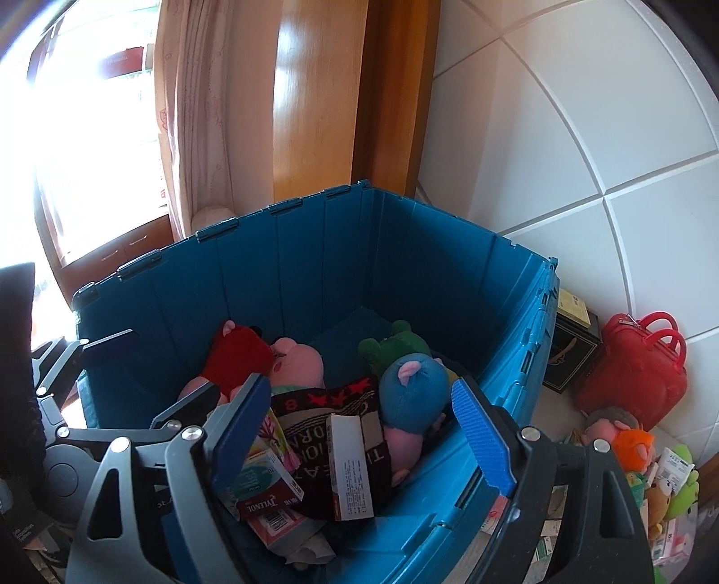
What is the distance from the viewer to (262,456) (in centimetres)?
25.9

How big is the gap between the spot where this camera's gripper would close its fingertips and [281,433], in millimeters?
207

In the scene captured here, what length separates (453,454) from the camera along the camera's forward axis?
0.192m

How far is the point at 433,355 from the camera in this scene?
592mm

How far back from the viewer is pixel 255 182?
3.555 ft

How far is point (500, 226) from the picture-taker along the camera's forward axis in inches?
22.50

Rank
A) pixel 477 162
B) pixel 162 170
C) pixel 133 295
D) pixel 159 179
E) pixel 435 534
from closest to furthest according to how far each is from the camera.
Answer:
1. pixel 435 534
2. pixel 133 295
3. pixel 477 162
4. pixel 162 170
5. pixel 159 179

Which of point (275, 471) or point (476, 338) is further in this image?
point (476, 338)

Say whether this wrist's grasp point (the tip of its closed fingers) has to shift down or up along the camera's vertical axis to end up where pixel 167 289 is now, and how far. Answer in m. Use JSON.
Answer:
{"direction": "up", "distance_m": 0.055}

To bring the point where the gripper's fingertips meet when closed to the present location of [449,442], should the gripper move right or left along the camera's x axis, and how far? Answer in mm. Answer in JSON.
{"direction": "right", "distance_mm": 89}

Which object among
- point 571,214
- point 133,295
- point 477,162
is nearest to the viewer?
point 133,295

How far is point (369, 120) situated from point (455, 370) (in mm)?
590

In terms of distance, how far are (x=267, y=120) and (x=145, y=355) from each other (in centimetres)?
98.7

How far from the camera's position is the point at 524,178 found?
481 mm

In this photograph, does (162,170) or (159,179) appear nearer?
(162,170)

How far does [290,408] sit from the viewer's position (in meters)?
0.326

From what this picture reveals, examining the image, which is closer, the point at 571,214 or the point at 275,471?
the point at 275,471

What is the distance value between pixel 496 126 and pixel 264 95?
88.3 centimetres

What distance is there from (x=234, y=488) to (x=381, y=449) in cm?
18.3

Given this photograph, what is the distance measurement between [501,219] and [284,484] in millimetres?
653

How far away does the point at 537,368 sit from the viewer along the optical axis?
0.651 feet

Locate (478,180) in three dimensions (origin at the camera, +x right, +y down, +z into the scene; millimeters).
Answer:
(278, -286, 551)

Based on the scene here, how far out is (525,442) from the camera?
0.225ft

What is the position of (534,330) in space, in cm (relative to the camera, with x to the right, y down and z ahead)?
(16.7, 2.6, 22.5)

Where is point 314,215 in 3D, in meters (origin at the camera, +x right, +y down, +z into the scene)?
(-0.074, -0.147, 0.443)

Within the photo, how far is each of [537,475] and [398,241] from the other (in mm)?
524

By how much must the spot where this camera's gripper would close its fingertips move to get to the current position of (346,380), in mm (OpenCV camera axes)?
(-25, 109, 384)
